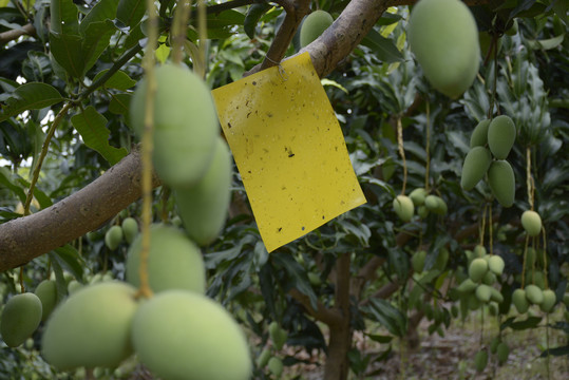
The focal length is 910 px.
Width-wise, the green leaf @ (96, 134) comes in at 4 cm.
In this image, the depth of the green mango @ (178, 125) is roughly 83 cm.
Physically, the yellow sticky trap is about 22 cm in length.
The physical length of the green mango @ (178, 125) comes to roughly 11 cm.
